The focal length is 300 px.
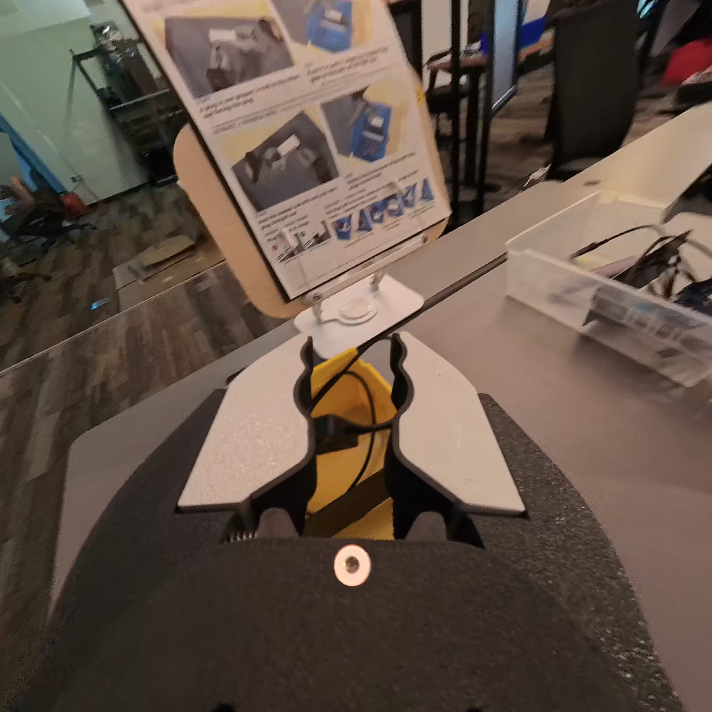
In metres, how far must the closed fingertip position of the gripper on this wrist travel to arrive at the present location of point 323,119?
0.362

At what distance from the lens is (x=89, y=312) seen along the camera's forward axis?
8.383 feet

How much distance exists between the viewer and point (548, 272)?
430mm

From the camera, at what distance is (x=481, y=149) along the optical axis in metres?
0.952

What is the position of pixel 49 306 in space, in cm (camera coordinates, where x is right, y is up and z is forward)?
(-292.8, 47.6, 285.4)

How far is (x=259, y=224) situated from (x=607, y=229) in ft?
1.901

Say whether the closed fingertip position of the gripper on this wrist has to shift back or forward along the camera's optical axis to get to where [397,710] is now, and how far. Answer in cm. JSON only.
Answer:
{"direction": "back", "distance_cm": 10.8}

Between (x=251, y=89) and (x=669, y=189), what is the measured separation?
92.7 centimetres

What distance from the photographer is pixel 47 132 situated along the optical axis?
451.6 cm

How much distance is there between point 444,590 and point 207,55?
0.478 m

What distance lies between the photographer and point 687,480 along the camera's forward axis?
0.299 metres

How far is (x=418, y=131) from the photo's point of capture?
421 mm

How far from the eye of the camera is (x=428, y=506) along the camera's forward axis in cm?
6.8

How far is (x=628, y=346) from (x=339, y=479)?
415 mm

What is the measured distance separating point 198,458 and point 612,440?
1.408ft

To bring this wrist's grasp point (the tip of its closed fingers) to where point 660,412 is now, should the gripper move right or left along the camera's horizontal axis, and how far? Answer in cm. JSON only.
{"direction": "right", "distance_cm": 35.5}

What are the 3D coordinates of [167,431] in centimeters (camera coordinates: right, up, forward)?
(-30.6, -12.3, 48.5)

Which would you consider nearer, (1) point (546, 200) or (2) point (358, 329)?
(2) point (358, 329)

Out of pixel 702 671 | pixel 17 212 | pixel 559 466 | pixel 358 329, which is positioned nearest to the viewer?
pixel 702 671

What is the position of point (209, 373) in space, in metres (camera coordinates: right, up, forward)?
(-0.275, -0.033, 0.560)

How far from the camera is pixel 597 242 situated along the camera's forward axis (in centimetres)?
51.7

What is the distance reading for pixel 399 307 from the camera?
0.567 m

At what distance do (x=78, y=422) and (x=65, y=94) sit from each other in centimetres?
576.2

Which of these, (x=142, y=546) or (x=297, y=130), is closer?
(x=142, y=546)

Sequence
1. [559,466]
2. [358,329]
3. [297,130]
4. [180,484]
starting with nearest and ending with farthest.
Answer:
[180,484]
[559,466]
[297,130]
[358,329]

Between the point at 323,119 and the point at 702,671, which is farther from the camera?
the point at 323,119

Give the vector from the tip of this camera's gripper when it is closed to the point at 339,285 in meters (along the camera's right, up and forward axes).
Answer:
(-0.022, 0.089, 0.267)
